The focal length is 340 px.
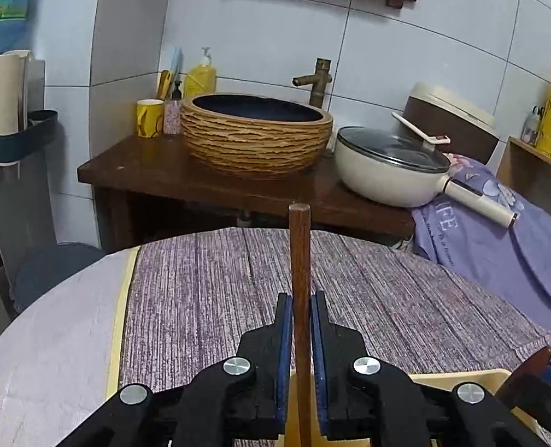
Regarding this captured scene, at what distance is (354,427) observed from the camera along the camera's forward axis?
0.066m

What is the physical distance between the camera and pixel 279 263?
487mm

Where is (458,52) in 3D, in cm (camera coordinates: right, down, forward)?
(60.3, -57.6, 89.3)

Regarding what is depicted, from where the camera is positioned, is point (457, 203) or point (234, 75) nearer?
point (457, 203)

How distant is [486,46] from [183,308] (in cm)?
119.1

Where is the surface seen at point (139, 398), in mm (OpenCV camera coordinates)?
(-34, 42, 69)

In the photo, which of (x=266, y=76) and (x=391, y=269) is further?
(x=266, y=76)

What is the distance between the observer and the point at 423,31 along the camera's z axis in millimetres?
881

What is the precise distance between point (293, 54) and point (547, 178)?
1009mm

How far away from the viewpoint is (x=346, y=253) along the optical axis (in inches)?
21.31

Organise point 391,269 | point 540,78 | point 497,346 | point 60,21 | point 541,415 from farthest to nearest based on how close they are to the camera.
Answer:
point 540,78 > point 60,21 > point 391,269 > point 497,346 > point 541,415

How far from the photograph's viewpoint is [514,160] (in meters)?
1.012

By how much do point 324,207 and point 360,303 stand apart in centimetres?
28.9

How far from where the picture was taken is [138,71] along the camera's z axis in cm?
87.8

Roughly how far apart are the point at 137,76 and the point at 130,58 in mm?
71

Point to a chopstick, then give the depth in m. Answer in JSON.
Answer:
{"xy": [299, 263], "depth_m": 0.119}

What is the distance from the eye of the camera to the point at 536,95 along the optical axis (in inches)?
35.79

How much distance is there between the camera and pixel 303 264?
119mm
